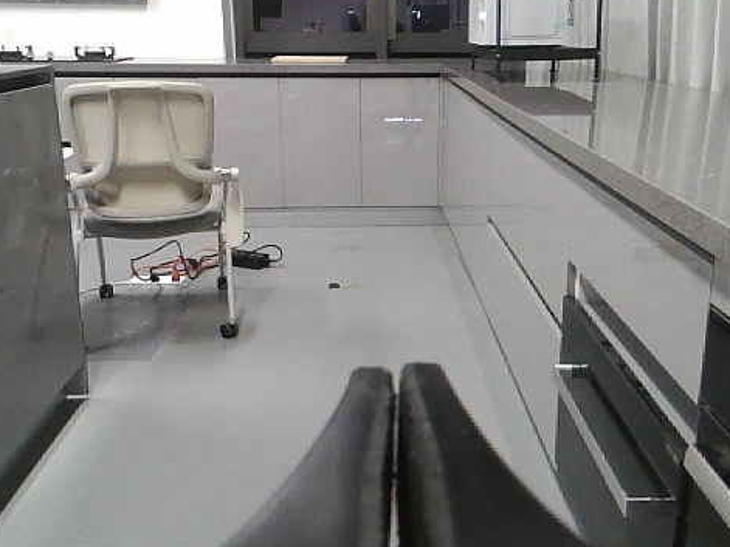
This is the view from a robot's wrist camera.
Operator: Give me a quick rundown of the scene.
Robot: It's a kitchen-like room with pale glossy cabinets, grey countertops and a grey floor. A beige-backed chair on casters sits on the left with some cables on the floor by it. Two dark gripper fingers point into the view from the bottom.
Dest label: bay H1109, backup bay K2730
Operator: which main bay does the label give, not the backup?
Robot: The main bay is H1109.
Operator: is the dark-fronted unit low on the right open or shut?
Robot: It's open, sticking out from the cabinet run.
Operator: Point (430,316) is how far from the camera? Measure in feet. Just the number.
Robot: 9.0
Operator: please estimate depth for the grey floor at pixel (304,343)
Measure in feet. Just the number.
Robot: 8.3
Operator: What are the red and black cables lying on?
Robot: They're on the floor, with a white power strip among them.
